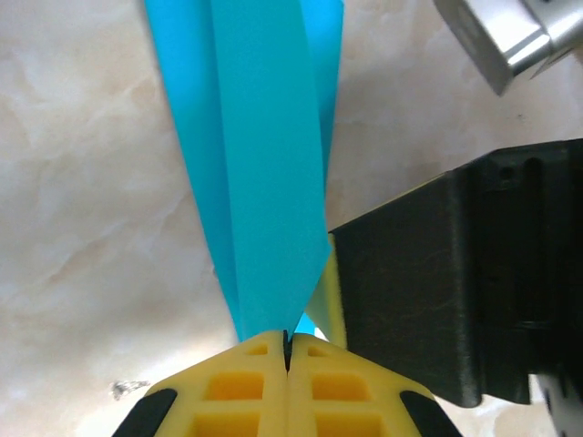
I want to know how far point (507, 200) is from the camera.
=> About 3.3in.
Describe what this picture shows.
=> Yellow gripper jaws are at the tip of a folded turquoise-blue paper on a pale marbled surface, with a black object and a silver metallic object off to the right.
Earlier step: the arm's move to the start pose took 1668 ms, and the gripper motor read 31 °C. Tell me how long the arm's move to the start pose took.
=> The move to the start pose took 1668 ms.
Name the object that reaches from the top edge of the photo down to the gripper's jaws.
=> A folded blue paper, like a paper plane
I'd like the distance from the camera to point (96, 234).
=> About 4.7in.
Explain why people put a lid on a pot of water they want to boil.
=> A lid keeps the heat and steam in, so the water boils sooner.
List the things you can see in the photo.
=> There is a folded turquoise-blue paper, a yellow and black gripper, a black object on the right and a silver metallic object at the top right, all over a beige marbled surface.
